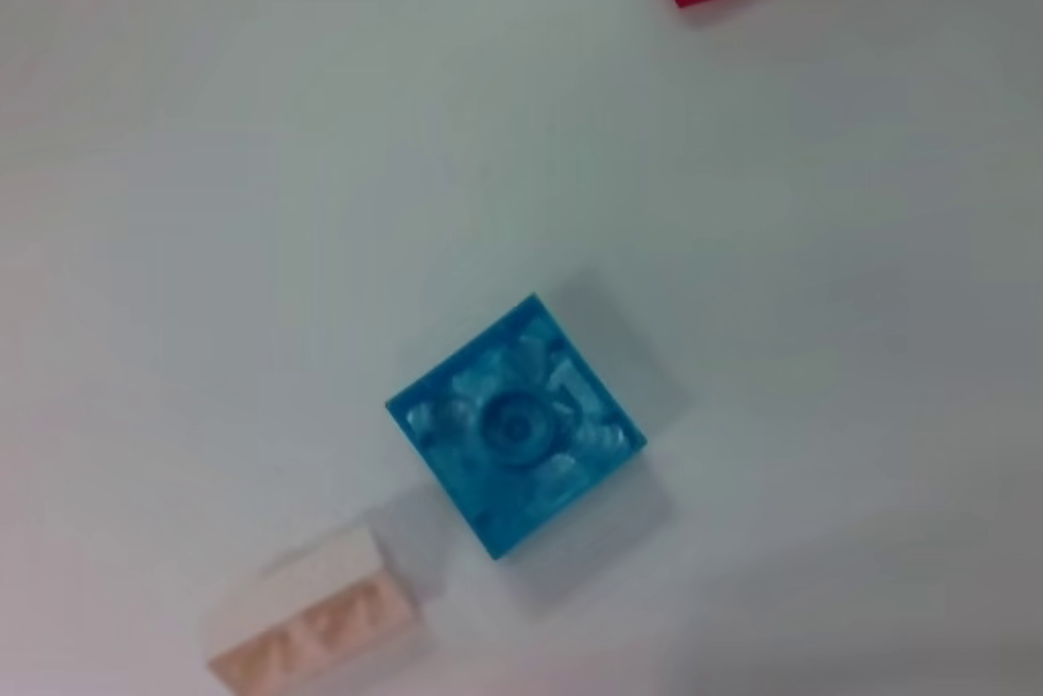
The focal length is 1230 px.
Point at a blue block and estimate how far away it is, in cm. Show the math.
Location: (520, 431)
Edges: (459, 351), (571, 500)
Size in the image = √((571 − 459)² + (500 − 351)²) = 186 px
Actual size ≈ 3.0 cm
Distance from the camera = focal length × actual size ÷ size in the image = 1230 × 3.0 ÷ 186 = 19.8 cm
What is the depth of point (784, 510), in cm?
20.1
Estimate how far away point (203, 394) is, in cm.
21.0
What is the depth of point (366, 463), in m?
0.206
